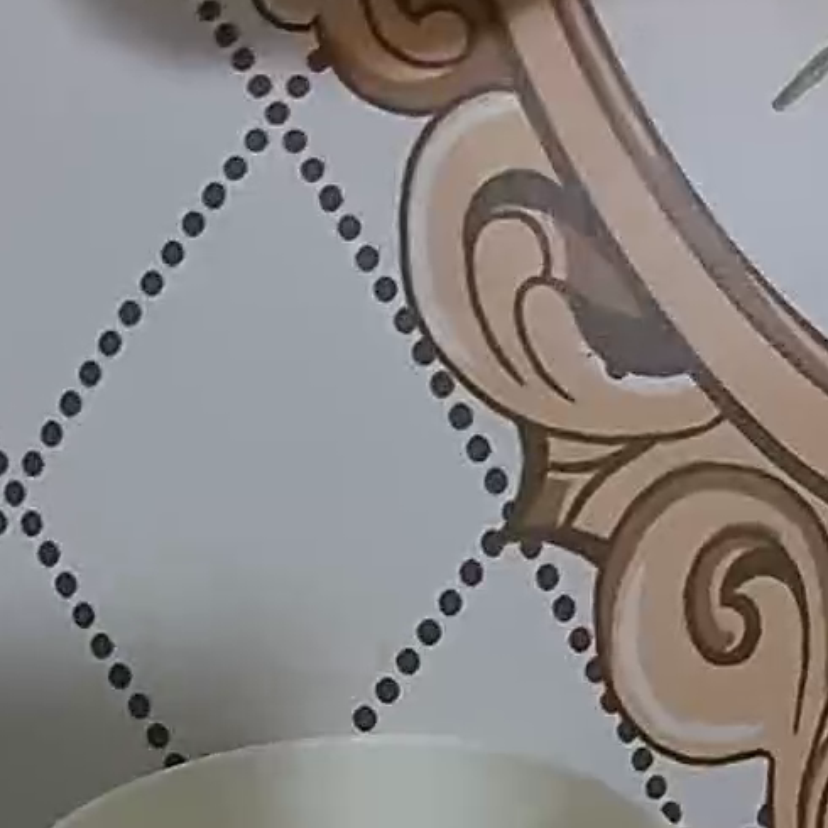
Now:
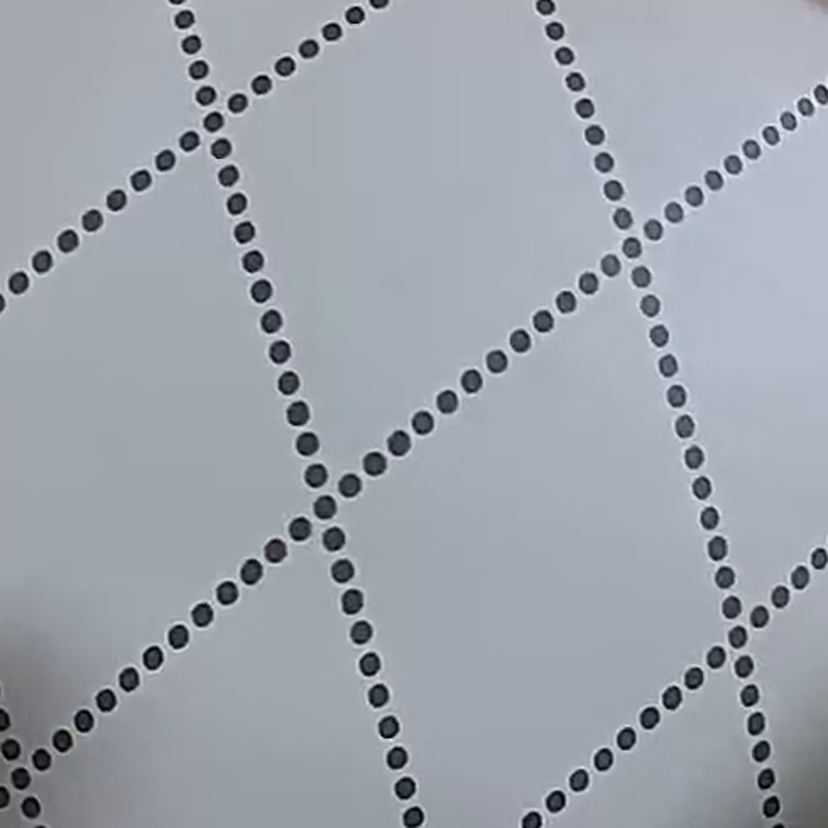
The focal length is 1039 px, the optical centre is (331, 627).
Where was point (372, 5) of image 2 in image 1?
out of view
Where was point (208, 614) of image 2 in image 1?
out of view
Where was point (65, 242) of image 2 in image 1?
out of view
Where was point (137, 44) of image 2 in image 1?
out of view
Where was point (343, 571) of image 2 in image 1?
out of view
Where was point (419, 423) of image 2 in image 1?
out of view
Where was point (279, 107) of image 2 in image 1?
out of view
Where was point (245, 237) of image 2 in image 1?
out of view
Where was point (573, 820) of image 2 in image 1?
out of view
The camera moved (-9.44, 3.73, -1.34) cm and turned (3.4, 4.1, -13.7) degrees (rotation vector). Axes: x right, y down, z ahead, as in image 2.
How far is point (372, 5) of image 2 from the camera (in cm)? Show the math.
Same point in image 1: out of view, so can't triangulate
Depth by eye ~ 14.3 cm
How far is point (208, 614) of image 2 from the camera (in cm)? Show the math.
Same point in image 1: out of view, so can't triangulate
Depth by eye ~ 15.2 cm
